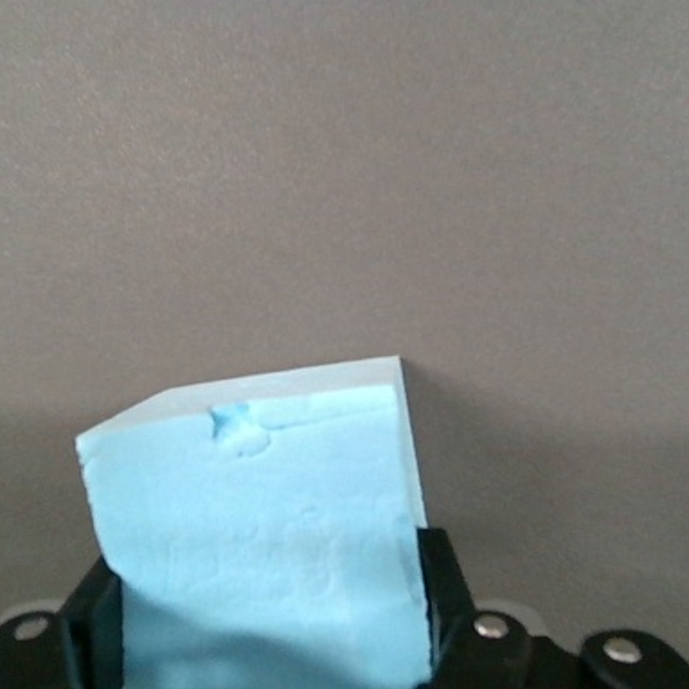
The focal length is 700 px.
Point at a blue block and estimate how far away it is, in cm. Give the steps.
Pixel: (256, 501)
Opposite edges: (121, 575), (414, 530)
Size in pixels = √((414 - 121)² + (575 - 530)²) = 296 px
Real size ≈ 5.7 cm
Depth = focal length × real size / size in pixels = 700 × 5.7 / 296 = 13.5 cm
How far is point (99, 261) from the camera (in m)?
0.188
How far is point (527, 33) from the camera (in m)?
0.172
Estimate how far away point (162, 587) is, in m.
0.131
